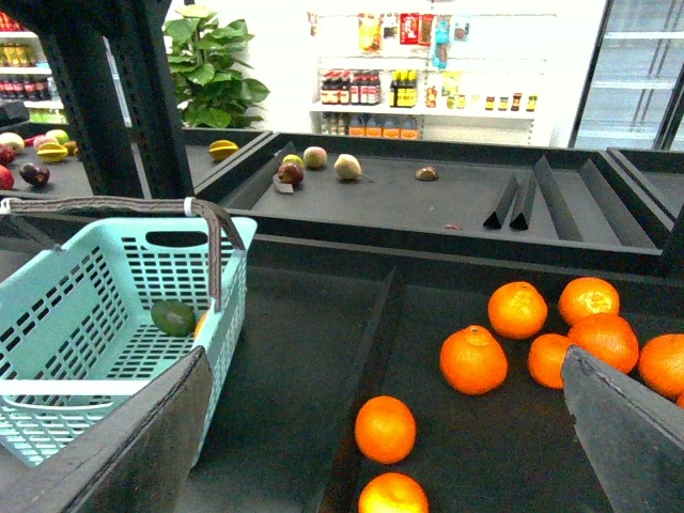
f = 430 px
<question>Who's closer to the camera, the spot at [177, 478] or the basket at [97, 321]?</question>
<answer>The spot at [177, 478] sits closer.</answer>
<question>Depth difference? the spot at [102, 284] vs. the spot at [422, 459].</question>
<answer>By about 14.5 cm.</answer>
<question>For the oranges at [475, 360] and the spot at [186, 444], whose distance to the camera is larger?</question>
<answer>the oranges at [475, 360]</answer>
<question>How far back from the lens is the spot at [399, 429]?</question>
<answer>Close to 51.7 cm.</answer>
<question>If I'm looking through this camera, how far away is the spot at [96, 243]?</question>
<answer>68.3 cm, roughly.</answer>
